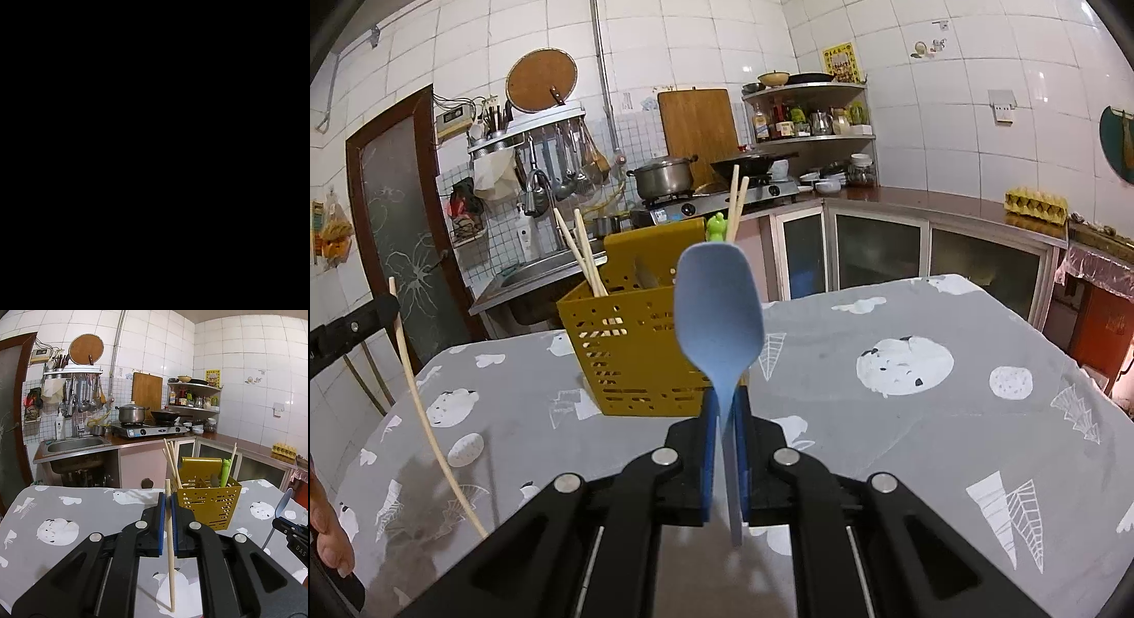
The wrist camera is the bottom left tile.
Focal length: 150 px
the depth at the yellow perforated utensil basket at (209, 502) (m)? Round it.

I'd say 0.29 metres.

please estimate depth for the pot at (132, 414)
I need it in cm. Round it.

About 122 centimetres.

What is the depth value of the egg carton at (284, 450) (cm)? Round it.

Roughly 103 centimetres from the viewpoint.

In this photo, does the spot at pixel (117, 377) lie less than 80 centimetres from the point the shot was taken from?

No

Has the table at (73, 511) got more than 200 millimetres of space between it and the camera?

Yes

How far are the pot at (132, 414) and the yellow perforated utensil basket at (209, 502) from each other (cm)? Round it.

Around 111 centimetres, point to point.

